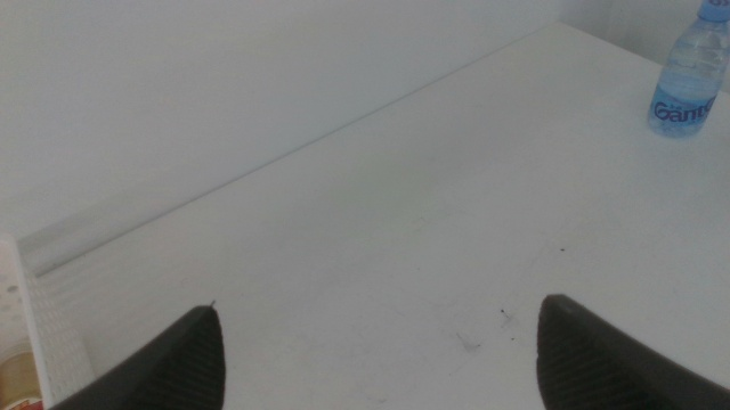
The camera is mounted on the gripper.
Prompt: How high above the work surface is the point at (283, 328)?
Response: 0.0 cm

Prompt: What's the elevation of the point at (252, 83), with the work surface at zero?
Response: 12.2 cm

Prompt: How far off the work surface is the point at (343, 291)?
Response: 0.0 cm

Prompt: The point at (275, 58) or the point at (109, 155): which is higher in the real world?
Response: the point at (275, 58)

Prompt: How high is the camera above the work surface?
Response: 45.2 cm

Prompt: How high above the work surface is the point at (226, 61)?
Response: 16.2 cm

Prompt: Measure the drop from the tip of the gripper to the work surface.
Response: 34.6 cm

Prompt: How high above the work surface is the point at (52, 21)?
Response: 26.4 cm

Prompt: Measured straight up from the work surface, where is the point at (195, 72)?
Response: 16.4 cm

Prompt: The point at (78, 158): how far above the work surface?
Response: 12.5 cm

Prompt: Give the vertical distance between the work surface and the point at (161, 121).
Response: 12.6 cm

